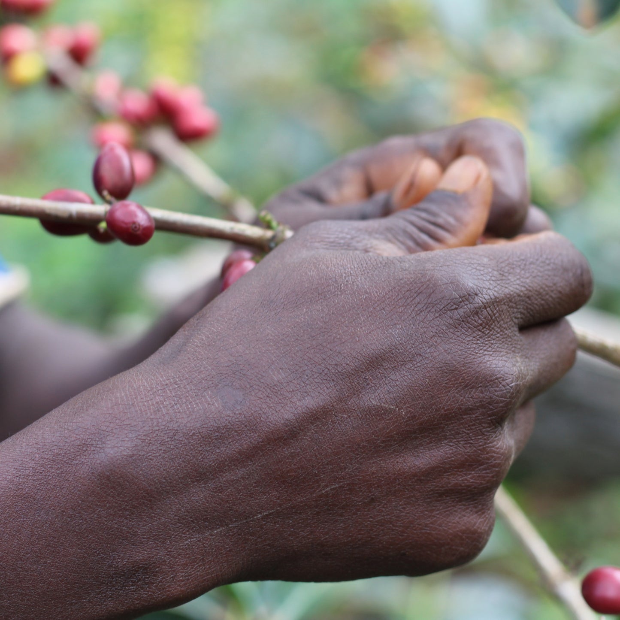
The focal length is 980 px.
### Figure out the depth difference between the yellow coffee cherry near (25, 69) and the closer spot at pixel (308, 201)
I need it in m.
0.061

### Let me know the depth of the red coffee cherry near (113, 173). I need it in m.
0.236

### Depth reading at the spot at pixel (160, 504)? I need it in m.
0.205

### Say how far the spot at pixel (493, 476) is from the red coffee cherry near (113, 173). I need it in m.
0.114

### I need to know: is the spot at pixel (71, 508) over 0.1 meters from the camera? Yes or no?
Yes.

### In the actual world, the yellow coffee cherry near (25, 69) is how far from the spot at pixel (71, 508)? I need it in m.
0.191

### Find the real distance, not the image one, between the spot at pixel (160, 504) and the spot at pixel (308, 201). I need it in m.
0.107

